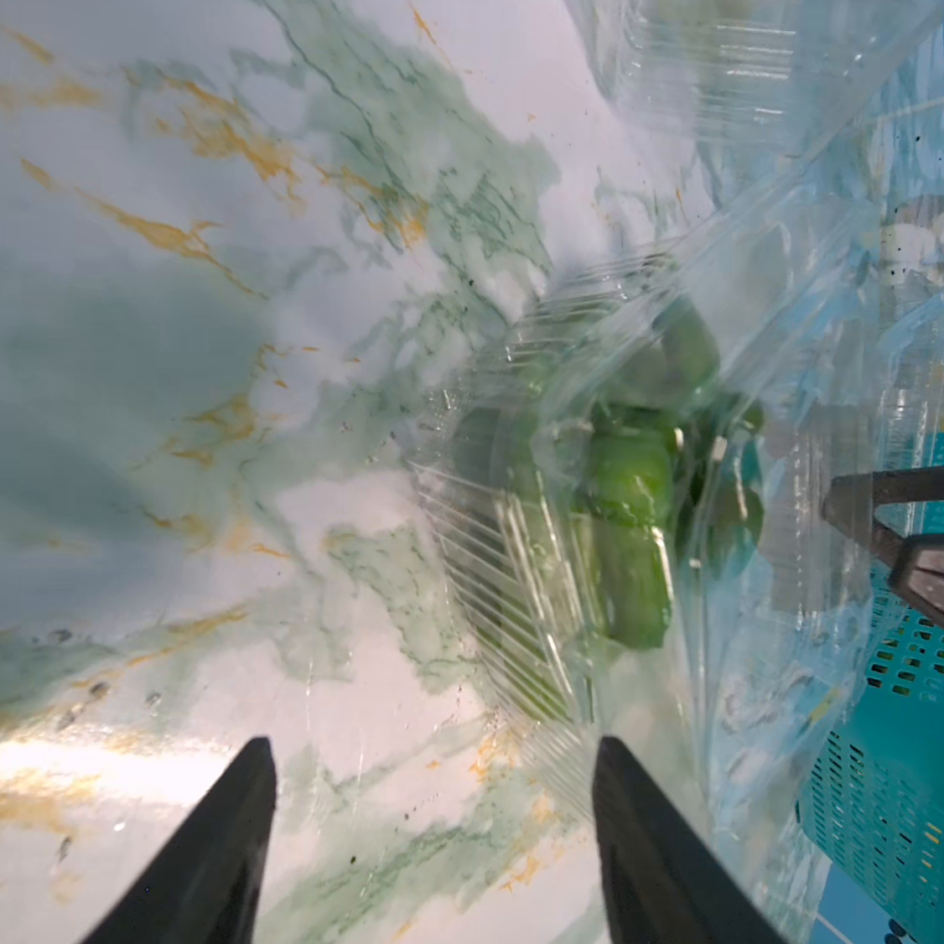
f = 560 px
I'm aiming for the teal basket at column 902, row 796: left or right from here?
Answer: right
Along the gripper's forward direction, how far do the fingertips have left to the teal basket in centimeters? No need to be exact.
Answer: 14 cm
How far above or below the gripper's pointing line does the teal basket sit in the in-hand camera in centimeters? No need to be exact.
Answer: 23 cm down
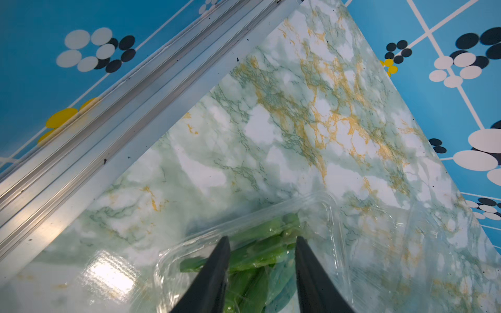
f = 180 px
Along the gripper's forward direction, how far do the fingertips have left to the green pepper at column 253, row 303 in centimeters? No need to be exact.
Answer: 3 cm
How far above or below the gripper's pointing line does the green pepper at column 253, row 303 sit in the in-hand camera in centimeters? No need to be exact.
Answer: 13 cm down
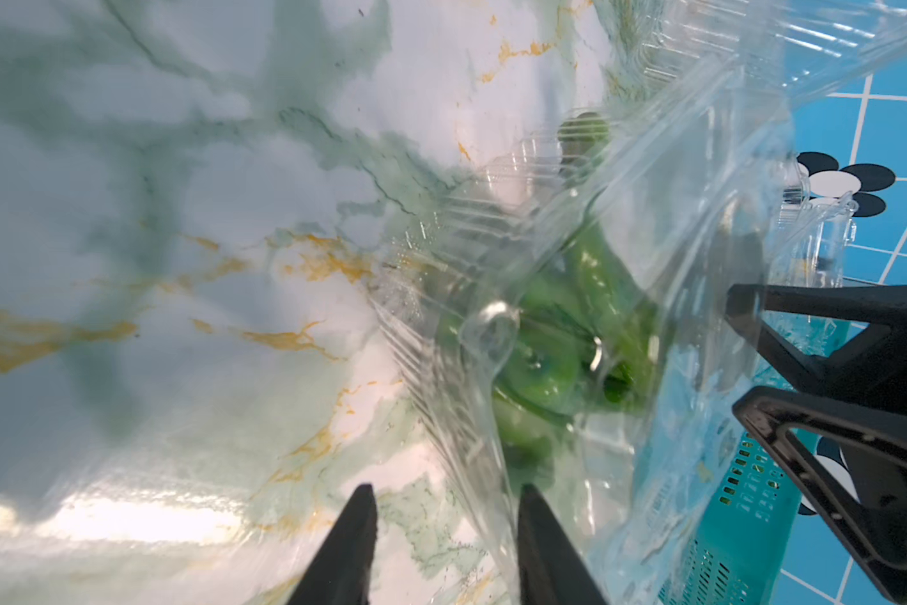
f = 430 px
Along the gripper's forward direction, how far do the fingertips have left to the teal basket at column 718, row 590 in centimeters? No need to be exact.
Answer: 16 cm
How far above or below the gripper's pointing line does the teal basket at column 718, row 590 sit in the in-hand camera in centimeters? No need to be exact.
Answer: 33 cm down
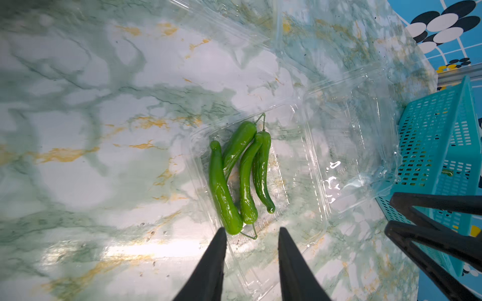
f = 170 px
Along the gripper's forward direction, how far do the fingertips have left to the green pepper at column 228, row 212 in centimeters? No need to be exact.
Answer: 7 cm
